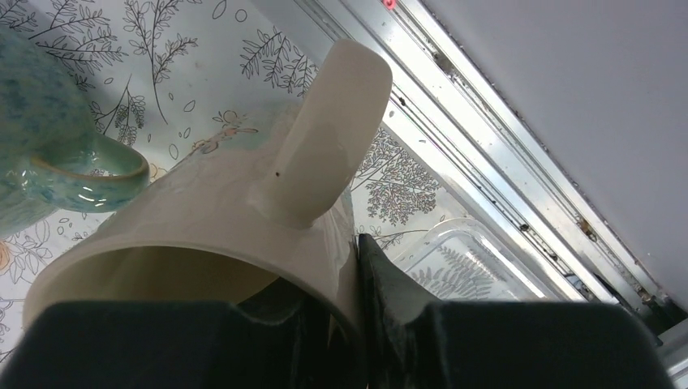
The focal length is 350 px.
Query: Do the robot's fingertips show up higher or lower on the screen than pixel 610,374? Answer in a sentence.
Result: In the image, the robot's fingertips appear higher than pixel 610,374.
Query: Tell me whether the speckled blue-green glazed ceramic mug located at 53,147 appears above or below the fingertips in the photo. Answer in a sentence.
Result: The speckled blue-green glazed ceramic mug located at 53,147 appears above the fingertips in the photo.
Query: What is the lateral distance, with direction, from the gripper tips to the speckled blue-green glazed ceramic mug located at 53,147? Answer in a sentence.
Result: Measured sideways from the fingers, the position of the speckled blue-green glazed ceramic mug located at 53,147 is 0.130 meters left.
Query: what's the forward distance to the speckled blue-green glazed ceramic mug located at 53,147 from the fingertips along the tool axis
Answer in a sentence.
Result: Along the tool axis, the speckled blue-green glazed ceramic mug located at 53,147 sits beyond the tool tip by 0.035 meters.
